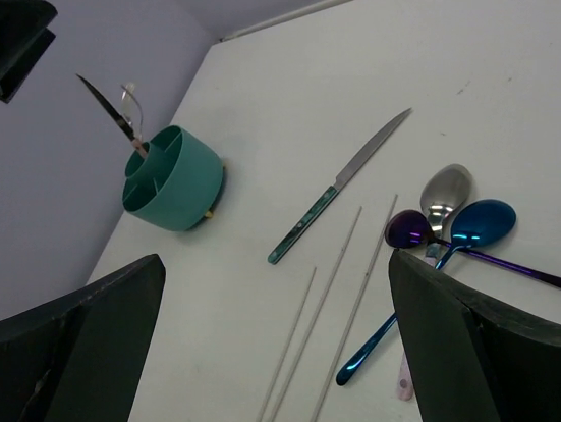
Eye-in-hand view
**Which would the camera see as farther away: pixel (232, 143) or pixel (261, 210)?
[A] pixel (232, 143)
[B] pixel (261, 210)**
[A]

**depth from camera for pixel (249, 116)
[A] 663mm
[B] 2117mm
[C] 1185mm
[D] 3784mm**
[A]

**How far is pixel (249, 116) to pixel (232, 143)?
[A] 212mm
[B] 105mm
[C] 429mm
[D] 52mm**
[D]

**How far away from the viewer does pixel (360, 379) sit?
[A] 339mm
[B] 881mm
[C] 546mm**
[A]

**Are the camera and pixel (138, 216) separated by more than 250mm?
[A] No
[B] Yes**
[B]

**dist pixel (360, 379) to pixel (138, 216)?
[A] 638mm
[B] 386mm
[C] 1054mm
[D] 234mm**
[B]

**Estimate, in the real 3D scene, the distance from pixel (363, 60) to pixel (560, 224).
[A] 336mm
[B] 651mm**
[A]

